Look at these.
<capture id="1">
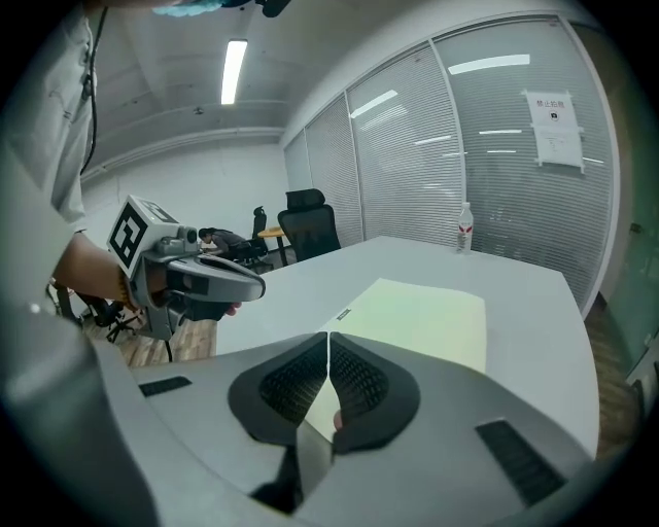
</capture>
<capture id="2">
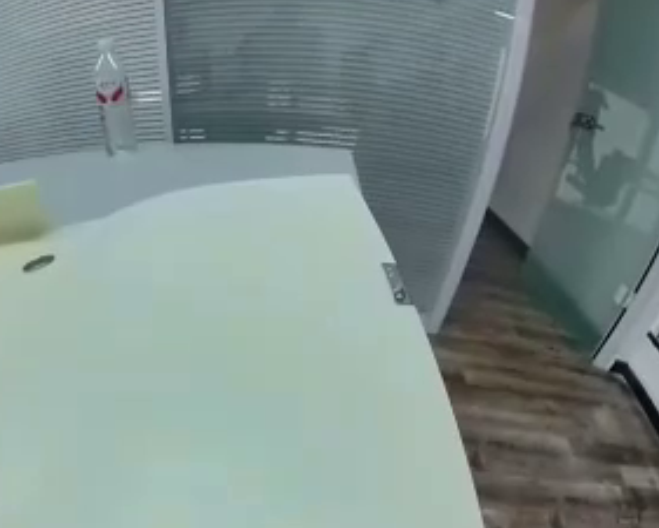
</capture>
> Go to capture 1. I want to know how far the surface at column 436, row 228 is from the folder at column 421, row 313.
The distance from the surface at column 436, row 228 to the folder at column 421, row 313 is 1.17 m.
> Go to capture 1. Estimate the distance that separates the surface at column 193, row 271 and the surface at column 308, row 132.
As the crow flies, the surface at column 193, row 271 to the surface at column 308, row 132 is 2.78 m.
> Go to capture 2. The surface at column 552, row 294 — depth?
Relative to the camera, the surface at column 552, row 294 sits at a depth of 1.93 m.
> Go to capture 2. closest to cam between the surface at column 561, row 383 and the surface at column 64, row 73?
Between the surface at column 561, row 383 and the surface at column 64, row 73, the one closer to the camera is the surface at column 64, row 73.
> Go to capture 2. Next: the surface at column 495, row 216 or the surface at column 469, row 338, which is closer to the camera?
When the surface at column 495, row 216 and the surface at column 469, row 338 are compared by distance to the camera, the closer is the surface at column 469, row 338.
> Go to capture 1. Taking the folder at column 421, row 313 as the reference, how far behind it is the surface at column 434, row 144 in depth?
Relative to the folder at column 421, row 313, the surface at column 434, row 144 is further back by 0.64 m.
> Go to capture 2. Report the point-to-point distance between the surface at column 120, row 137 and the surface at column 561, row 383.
Measured in 3D, the distance from the surface at column 120, row 137 to the surface at column 561, row 383 is 1.75 m.
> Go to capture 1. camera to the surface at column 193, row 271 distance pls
The camera sees the surface at column 193, row 271 at a depth of 0.13 m.
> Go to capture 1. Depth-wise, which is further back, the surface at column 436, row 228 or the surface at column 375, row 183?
Comparing the surface at column 436, row 228 with the surface at column 375, row 183, the object at greater depth is the surface at column 375, row 183.
